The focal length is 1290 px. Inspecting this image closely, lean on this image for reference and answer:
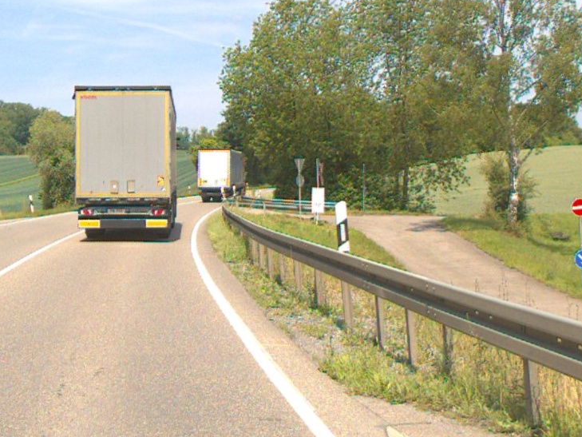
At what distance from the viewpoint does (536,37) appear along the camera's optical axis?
210ft

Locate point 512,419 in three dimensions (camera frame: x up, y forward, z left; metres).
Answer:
(-1.21, 8.41, -1.38)

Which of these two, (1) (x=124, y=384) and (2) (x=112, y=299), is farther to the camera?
(2) (x=112, y=299)

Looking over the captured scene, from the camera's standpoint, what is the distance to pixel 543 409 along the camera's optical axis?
323 inches

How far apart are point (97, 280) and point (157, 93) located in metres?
13.3

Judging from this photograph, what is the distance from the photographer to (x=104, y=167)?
1302 inches

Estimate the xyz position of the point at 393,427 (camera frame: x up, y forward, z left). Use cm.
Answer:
(-126, 835, -64)

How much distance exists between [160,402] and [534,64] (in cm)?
5617

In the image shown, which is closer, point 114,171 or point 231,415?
point 231,415

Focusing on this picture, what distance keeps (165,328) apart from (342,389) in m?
4.42

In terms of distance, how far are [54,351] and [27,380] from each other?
186 cm

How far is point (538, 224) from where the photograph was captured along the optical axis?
258 ft

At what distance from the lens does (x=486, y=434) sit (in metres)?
8.22

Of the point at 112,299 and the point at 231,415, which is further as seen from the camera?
the point at 112,299

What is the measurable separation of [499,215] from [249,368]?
6636 cm

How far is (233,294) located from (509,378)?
374 inches

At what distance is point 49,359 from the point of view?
11187 millimetres

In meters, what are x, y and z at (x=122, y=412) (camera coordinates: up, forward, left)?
(-1.26, 8.73, 1.15)

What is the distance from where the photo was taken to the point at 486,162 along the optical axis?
7629 cm

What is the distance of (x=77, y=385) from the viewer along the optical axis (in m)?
9.80

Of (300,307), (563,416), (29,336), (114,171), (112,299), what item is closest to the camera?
(563,416)

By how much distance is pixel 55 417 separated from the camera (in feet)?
27.8

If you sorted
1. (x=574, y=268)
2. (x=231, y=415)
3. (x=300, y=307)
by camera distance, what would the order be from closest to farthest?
(x=231, y=415) < (x=300, y=307) < (x=574, y=268)
